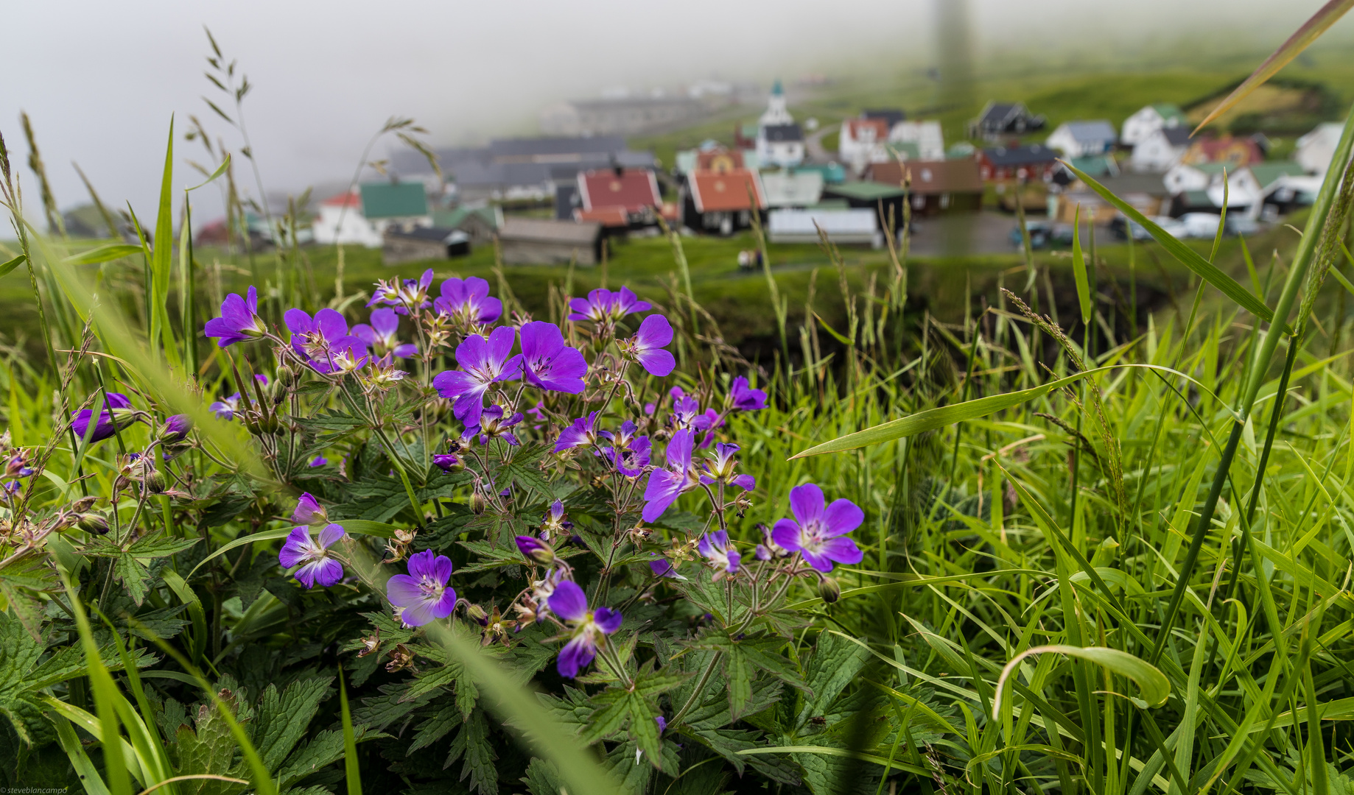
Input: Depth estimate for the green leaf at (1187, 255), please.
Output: Roughly 44.4 centimeters from the viewpoint.
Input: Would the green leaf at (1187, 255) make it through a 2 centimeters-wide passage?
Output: yes
